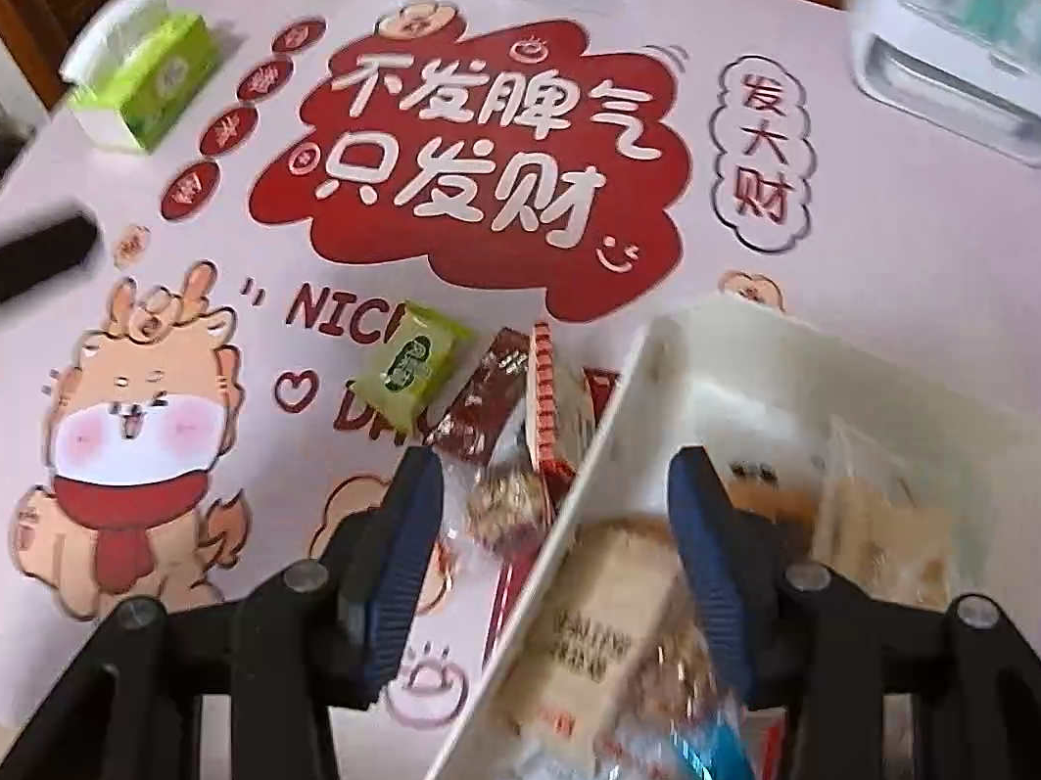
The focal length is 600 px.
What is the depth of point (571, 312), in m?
0.37
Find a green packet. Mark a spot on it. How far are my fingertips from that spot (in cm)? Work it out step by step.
Where the fingertips would meet: at (559, 470), depth ≈ 12.9 cm
Green packet: at (407, 371), depth ≈ 33.2 cm
Ahead = object depth - fingertip depth = 33.2 - 12.9 = 20.3 cm
Right of the fingertips ≈ -8.4 cm
Down from the fingertips ≈ 0.1 cm
Total distance = sqrt(ahead^2 + right^2 + down^2) = sqrt(20.3^2 + (-8.4)^2 + 0.1^2) = 22.0 cm
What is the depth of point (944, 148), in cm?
45.1
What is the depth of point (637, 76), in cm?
47.8
